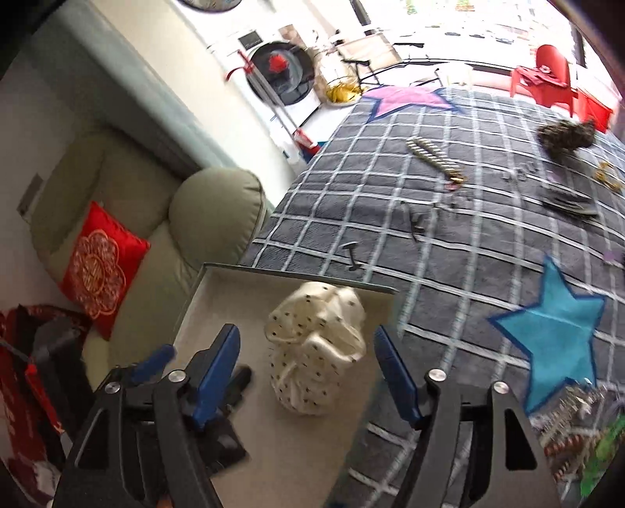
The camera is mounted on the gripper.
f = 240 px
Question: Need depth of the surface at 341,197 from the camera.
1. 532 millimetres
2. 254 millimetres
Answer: 2

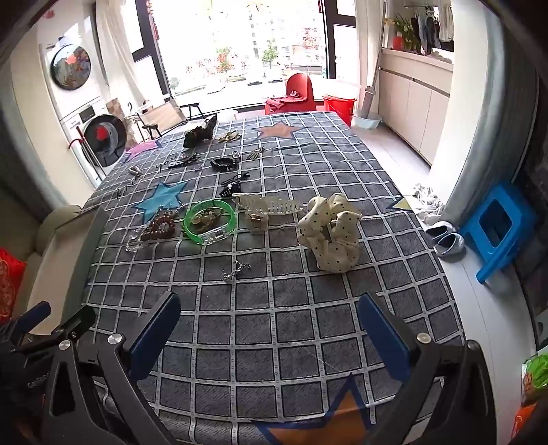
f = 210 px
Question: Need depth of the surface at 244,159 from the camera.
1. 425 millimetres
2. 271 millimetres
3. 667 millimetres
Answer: 1

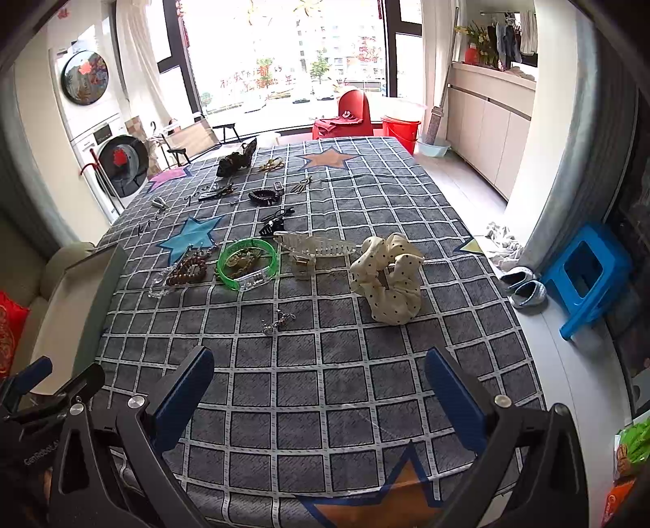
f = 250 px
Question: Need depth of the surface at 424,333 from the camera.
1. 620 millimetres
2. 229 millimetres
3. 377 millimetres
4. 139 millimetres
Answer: 2

